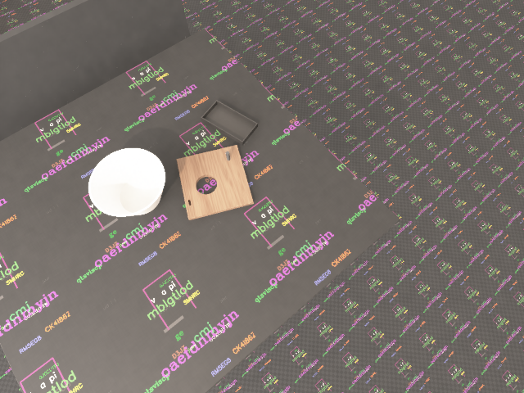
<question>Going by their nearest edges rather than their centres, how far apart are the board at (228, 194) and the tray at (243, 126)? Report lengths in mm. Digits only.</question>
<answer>10</answer>
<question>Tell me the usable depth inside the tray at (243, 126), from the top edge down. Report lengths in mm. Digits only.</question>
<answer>10</answer>
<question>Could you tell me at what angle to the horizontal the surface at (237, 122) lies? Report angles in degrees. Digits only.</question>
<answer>1</answer>
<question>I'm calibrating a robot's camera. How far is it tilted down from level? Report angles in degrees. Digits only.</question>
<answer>68</answer>
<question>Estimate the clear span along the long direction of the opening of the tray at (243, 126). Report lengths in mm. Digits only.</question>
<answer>112</answer>
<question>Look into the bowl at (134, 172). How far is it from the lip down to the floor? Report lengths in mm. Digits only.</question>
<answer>68</answer>
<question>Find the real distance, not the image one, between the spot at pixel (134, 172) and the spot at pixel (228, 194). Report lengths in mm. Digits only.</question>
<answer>201</answer>
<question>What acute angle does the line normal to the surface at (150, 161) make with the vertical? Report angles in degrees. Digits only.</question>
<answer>69</answer>
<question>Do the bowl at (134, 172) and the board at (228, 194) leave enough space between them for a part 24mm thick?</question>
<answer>yep</answer>
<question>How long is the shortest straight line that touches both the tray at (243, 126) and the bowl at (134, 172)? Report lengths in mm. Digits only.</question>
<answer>163</answer>
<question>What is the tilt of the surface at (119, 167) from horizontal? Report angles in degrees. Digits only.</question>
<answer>69</answer>
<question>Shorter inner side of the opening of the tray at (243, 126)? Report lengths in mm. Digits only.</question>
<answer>55</answer>
